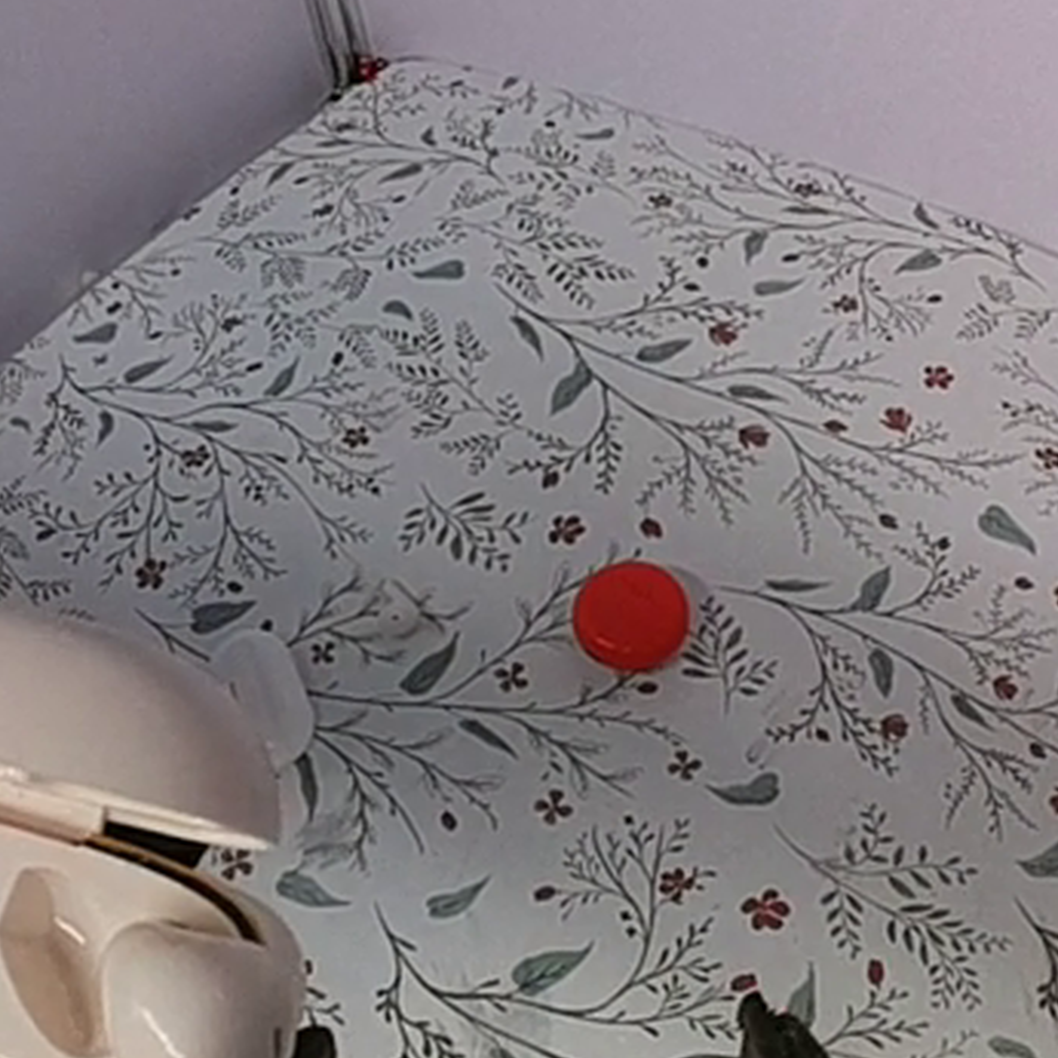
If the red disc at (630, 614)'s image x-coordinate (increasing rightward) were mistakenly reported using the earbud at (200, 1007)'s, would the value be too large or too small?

too small

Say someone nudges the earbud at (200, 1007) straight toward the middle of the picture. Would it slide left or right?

right

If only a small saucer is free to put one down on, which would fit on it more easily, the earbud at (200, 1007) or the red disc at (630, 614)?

the earbud

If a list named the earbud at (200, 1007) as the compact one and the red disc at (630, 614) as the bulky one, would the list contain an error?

no

